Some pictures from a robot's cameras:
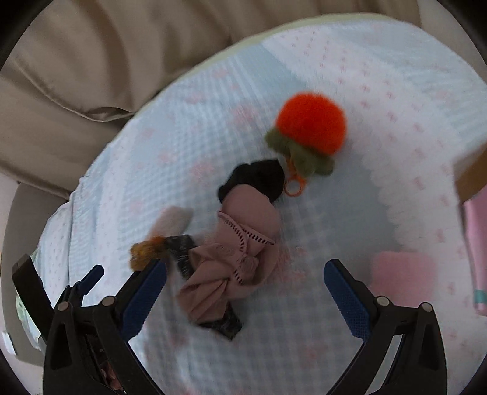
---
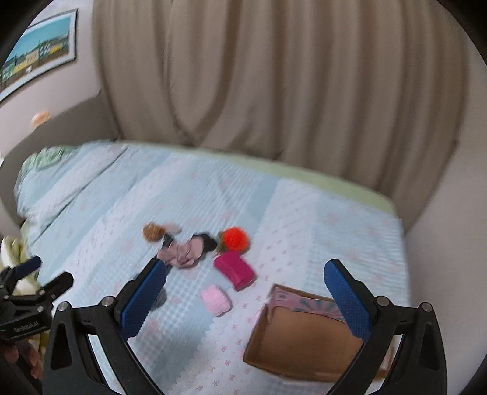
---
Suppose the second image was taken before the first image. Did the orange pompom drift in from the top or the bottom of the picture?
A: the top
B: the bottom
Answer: B
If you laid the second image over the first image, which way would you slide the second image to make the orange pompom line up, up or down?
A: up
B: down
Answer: A
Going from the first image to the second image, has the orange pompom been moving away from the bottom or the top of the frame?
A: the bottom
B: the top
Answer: B
